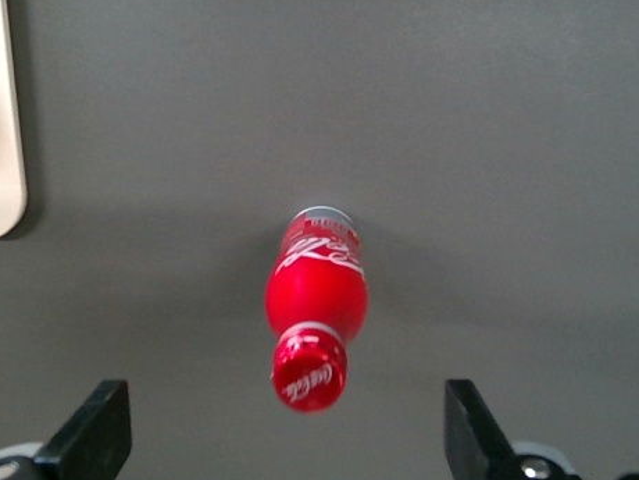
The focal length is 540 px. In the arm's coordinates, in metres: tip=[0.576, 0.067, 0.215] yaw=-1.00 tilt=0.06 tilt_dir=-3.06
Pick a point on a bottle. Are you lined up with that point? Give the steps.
Bottle: at (314, 315)
Going straight down, the gripper lands at: (297, 303)
Offset right in the picture ~ 0.007 m
Offset up in the picture ~ -0.003 m
Picture right, in the arm's axes = (cos(yaw), sin(yaw)) = (cos(-1.00), sin(-1.00)) = (0.540, -0.841)
Picture up, in the arm's axes = (-sin(yaw), cos(yaw)) = (0.841, 0.540)
Move = offset right * picture right + offset up * picture up = 0.007 * (0.540, -0.841) + (-0.003) * (0.841, 0.540) = (0.001, -0.008) m
Target = tip + move = (0.576, 0.067) + (0.001, -0.008) = (0.577, 0.059) m
Length of the move = sqrt(0.001**2 + (-0.008)**2) = 0.008 m
Lined up (within 0.02 m)? 0.008 < 0.02, so yes
